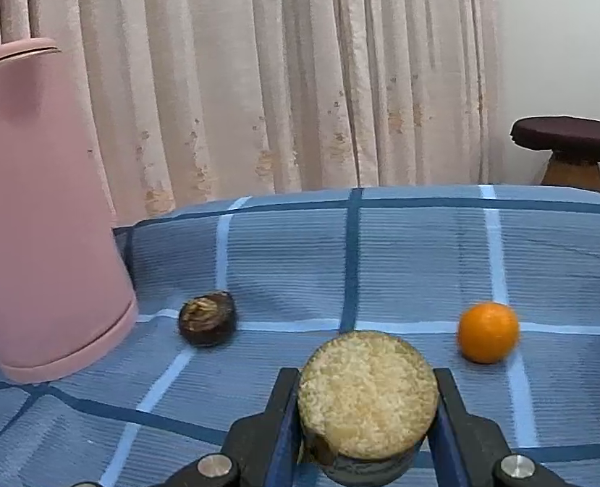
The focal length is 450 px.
Along the camera's viewing axis, the point at (404, 82) is 1638 mm out.
Taking depth into account, the point at (404, 82) and the blue checked cloth near (356, 260) are 1508 mm apart.
Between the point at (413, 81) and the point at (466, 284), the greater distance from the camera belongs to the point at (413, 81).
